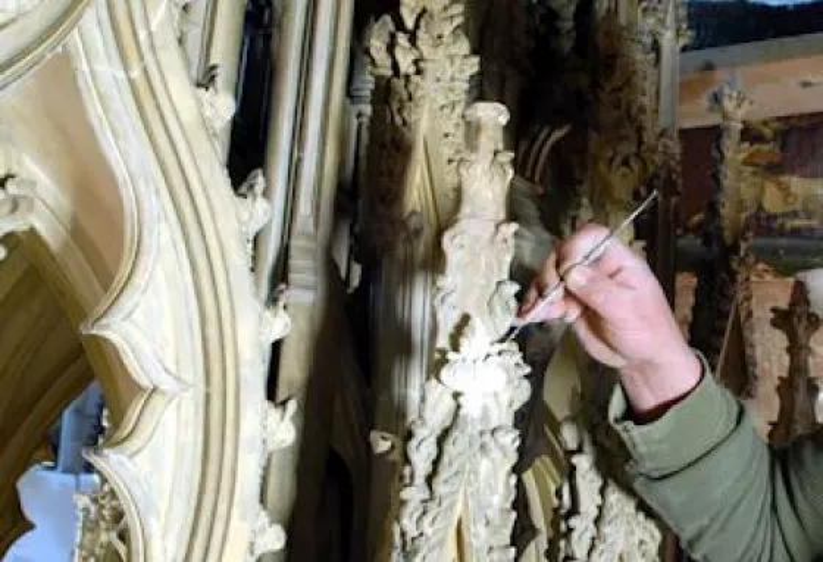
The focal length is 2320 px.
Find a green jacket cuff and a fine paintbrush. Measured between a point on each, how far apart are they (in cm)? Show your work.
Green jacket cuff: at (676, 428), depth ≈ 171.0 cm
Fine paintbrush: at (584, 261), depth ≈ 162.9 cm
Difference in the image plane ≈ 14.4 cm
Depth difference = 171.0 - 162.9 = 8.1 cm
Straight-line distance = √(difference in the image plane² + depth difference²) = √(14.4² + 8.1²) = 16.5 cm
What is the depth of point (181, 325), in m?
1.618
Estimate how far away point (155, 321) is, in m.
1.604
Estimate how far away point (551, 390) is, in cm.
210.7
